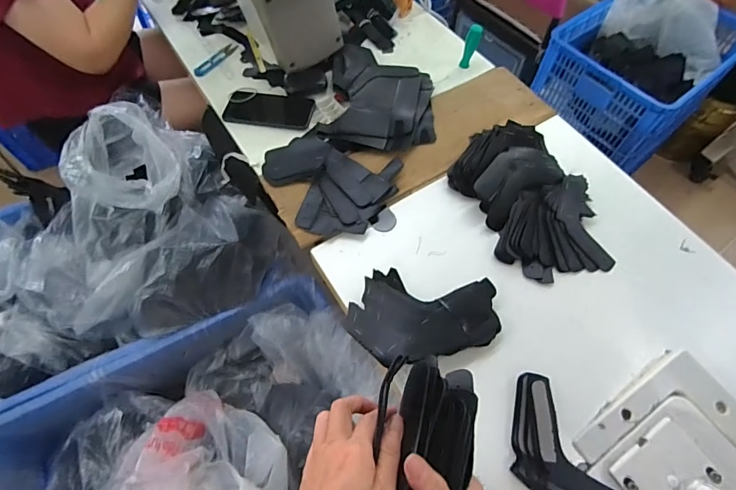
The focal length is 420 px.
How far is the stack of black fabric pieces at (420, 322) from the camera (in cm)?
57.5
